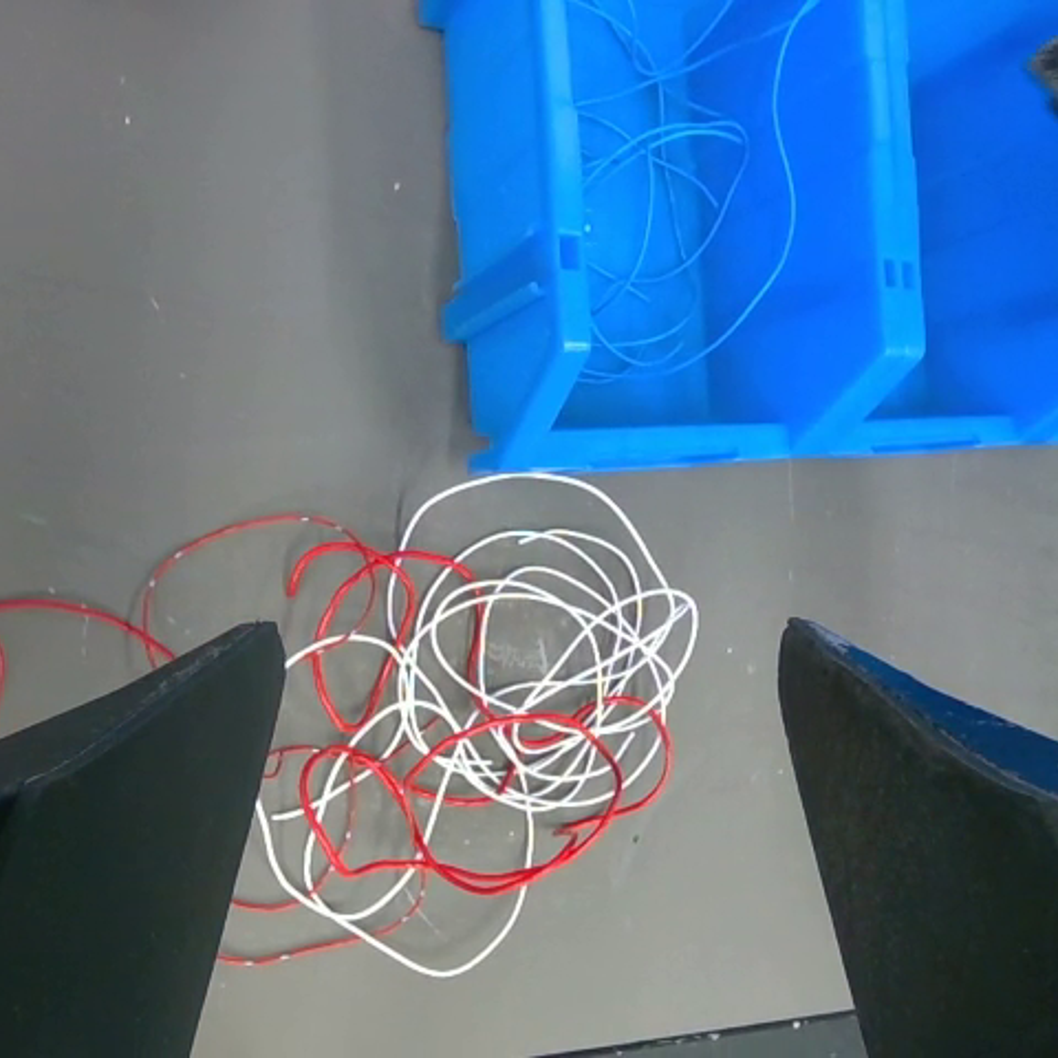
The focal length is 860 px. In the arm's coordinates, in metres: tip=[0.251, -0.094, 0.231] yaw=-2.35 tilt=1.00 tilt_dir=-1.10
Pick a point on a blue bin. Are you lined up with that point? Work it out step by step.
Blue bin: pixel (666, 303)
Going straight down, the gripper lands at: (292, 605)
Error right in the image ≈ 0.176 m
Error up in the image ≈ 0.145 m
Image right, in the arm's axes = (cos(yaw), sin(yaw)) = (cos(-2.35), sin(-2.35)) = (-0.703, -0.711)
Image up, in the arm's axes = (-sin(yaw), cos(yaw)) = (0.711, -0.703)
Move = error right × image right + error up × image up = 0.176 × (-0.703, -0.711) + 0.145 × (0.711, -0.703) = (-0.021, -0.227) m
New position = tip + move = (0.251, -0.094) + (-0.021, -0.227) = (0.230, -0.321) m
Distance to move = √((-0.021)² + (-0.227)²) = 0.228 m
Lined up (within 0.02 m)? 0.228 ≥ 0.02, so no
